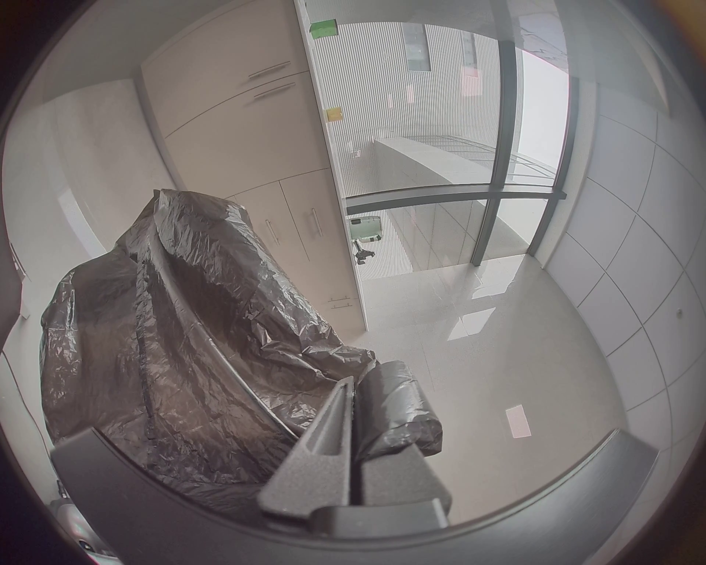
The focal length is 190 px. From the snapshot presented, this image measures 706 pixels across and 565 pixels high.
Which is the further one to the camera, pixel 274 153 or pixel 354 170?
pixel 354 170

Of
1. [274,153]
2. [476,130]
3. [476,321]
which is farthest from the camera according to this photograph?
[476,321]

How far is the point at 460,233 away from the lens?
163.6 centimetres

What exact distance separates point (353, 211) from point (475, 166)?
104.0 centimetres

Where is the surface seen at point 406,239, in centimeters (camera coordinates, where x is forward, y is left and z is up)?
(166.7, -48.7, 39.7)

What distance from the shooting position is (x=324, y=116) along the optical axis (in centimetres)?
53.8

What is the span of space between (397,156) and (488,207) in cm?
95.2

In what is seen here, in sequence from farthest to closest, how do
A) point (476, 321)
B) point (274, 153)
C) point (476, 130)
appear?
point (476, 321)
point (476, 130)
point (274, 153)

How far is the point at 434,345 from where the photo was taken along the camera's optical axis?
53.19 inches

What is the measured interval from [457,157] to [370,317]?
1455 millimetres

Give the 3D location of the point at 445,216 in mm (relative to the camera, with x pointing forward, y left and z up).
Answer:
(1507, -807, 583)

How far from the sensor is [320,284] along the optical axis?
1.140m

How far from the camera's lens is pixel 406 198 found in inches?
47.95

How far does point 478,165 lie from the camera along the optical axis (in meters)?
1.172

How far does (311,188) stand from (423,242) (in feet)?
4.173

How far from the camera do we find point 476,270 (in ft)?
5.941

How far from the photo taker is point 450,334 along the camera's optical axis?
4.551 ft

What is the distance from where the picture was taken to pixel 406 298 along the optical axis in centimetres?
172.0

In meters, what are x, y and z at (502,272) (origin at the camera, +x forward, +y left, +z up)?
(1.723, -1.610, 0.111)

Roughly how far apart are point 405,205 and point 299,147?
2.807ft

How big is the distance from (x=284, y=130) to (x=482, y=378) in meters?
1.779

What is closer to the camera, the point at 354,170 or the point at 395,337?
the point at 354,170
